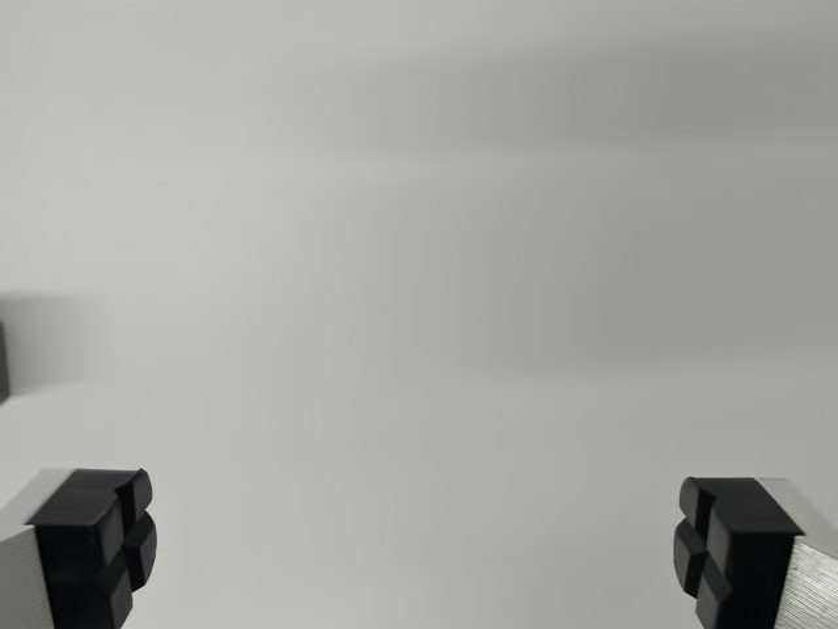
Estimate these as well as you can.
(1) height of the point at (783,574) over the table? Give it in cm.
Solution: 34.3 cm
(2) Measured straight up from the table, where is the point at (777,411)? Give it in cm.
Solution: 0.0 cm
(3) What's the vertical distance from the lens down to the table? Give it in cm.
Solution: 41.9 cm
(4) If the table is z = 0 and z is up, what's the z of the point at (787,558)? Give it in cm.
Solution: 34.3 cm
